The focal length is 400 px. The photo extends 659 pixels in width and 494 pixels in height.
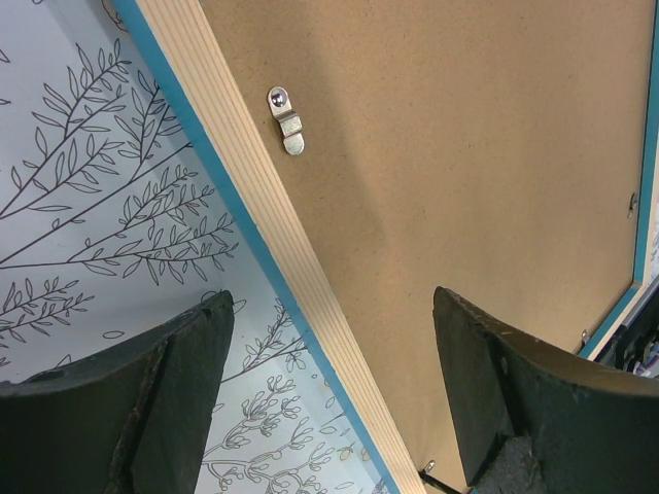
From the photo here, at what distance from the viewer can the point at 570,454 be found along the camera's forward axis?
0.06 metres

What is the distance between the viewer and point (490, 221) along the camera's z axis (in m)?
0.23

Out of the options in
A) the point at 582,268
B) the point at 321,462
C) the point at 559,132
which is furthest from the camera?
the point at 582,268

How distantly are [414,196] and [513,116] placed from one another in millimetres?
79

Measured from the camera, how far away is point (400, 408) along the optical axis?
22.2 centimetres

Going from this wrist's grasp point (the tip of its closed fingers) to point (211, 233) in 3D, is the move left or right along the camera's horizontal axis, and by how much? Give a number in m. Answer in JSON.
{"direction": "left", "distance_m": 0.042}

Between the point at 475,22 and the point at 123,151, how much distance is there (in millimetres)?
154

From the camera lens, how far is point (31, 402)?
0.05 meters

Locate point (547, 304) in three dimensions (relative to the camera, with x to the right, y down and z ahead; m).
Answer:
(0.158, 0.042, 0.299)

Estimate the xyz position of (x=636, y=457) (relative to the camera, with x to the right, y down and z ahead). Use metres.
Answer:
(0.040, 0.028, 0.054)

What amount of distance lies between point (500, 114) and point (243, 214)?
146 millimetres

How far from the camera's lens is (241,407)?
0.17 m

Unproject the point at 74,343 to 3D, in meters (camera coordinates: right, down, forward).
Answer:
(-0.082, 0.030, 0.125)

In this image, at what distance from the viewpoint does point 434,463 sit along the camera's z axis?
0.26 meters

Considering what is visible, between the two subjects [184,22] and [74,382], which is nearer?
[74,382]

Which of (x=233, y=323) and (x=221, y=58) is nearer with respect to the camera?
(x=221, y=58)

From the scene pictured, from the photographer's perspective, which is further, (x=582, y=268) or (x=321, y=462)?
(x=582, y=268)

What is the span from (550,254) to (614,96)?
116 mm

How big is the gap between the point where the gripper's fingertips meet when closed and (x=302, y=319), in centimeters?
1.4

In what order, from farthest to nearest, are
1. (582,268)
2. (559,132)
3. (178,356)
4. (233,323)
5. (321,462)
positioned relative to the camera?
1. (582,268)
2. (559,132)
3. (321,462)
4. (233,323)
5. (178,356)

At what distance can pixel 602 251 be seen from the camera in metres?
0.34

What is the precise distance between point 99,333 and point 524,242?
0.23 m

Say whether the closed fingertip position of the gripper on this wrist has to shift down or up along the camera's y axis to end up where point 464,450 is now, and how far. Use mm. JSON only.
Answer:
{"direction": "down", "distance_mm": 38}

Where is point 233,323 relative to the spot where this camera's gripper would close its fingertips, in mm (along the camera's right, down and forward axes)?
(-37, 9, 5)

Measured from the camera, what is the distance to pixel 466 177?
0.661ft

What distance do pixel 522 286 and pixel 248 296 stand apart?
19.4 cm

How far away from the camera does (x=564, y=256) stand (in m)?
0.29
